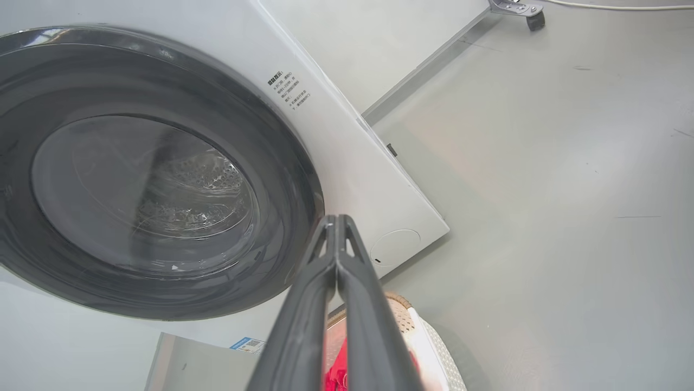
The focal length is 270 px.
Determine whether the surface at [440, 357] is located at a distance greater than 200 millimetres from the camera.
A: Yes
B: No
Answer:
A
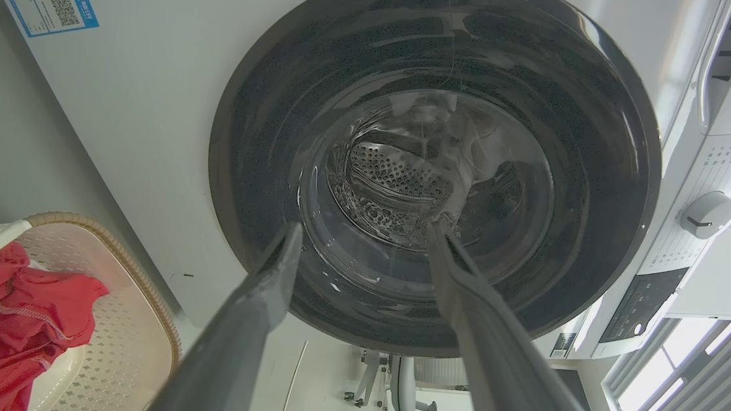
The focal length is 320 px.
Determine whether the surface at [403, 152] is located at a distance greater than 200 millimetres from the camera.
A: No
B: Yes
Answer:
B
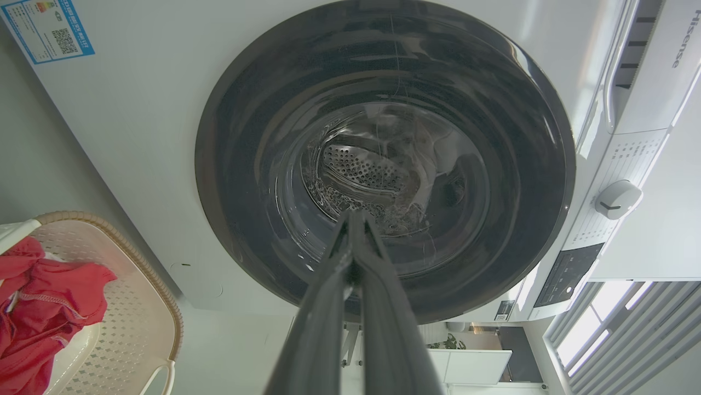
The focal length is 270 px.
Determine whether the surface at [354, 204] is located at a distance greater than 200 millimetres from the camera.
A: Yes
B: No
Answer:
A
